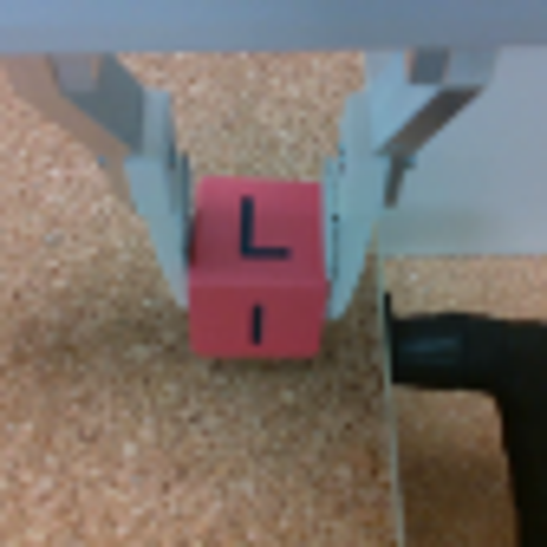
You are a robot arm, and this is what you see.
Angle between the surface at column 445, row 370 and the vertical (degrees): 35
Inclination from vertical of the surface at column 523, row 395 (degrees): 55
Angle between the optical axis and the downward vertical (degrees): 37
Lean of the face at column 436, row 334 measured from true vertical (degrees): 80
